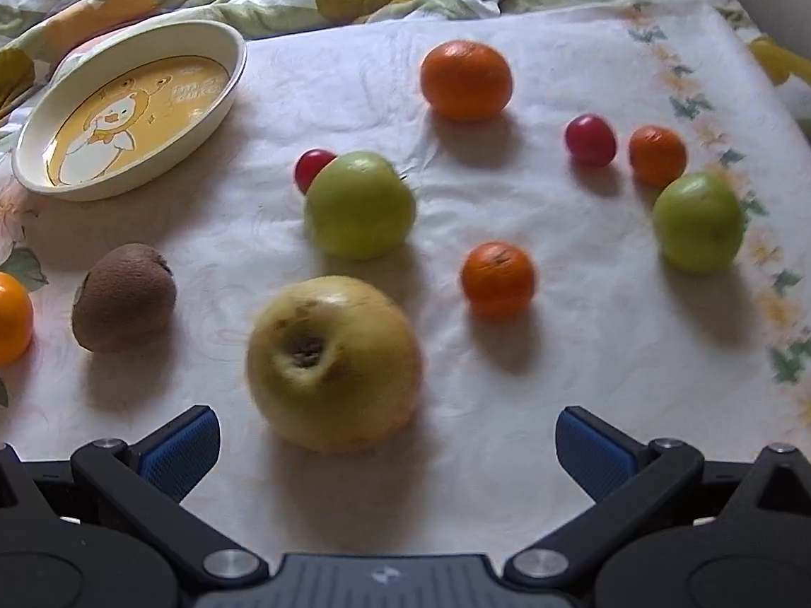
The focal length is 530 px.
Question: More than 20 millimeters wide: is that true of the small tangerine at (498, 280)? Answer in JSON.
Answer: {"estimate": true}

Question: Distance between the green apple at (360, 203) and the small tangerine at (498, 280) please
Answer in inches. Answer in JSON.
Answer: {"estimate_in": 2.8}

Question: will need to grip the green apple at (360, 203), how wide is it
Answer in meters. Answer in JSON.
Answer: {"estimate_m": 0.051}

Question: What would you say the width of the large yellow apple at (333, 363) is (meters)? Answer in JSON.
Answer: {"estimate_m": 0.066}

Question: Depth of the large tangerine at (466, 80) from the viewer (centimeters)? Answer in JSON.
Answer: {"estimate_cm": 29.0}

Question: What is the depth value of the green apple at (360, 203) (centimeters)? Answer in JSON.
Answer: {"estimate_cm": 23.6}

